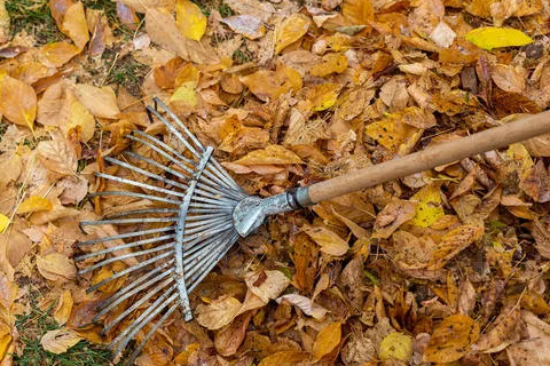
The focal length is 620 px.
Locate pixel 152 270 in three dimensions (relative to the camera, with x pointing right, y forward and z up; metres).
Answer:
(-0.42, 2.13, -0.30)

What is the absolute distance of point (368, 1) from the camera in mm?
2432

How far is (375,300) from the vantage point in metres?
2.02

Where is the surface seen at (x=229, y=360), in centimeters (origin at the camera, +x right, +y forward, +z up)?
(-15, 208, -60)

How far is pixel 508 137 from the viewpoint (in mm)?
1615

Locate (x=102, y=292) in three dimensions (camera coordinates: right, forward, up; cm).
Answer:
(-61, 218, -39)

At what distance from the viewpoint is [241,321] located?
210cm

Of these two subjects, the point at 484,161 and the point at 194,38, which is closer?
the point at 484,161

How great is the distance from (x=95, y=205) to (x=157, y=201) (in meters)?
0.24

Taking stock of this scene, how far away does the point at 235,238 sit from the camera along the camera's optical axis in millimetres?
2130

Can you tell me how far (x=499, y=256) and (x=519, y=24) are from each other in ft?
3.11

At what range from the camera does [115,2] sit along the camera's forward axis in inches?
101

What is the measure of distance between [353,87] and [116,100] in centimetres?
92

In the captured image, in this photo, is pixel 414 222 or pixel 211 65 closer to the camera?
pixel 414 222

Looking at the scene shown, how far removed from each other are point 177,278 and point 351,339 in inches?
24.1

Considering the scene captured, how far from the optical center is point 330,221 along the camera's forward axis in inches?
83.1

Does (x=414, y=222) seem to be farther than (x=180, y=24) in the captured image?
No

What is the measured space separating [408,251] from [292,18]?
1.08 meters

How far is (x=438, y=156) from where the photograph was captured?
1.69 metres

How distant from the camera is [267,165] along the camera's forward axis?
2.19m

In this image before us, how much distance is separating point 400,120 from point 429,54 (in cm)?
34
